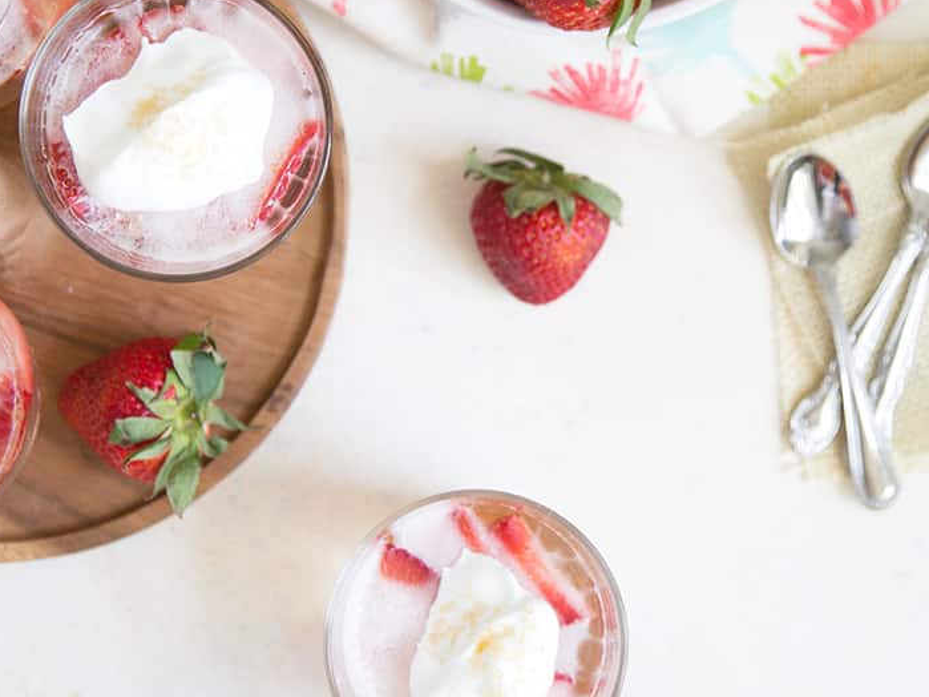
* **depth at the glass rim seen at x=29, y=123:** 53.6 centimeters
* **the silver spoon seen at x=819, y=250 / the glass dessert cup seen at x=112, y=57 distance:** 22.9 centimeters
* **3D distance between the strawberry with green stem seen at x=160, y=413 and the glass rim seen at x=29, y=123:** 9.2 centimeters
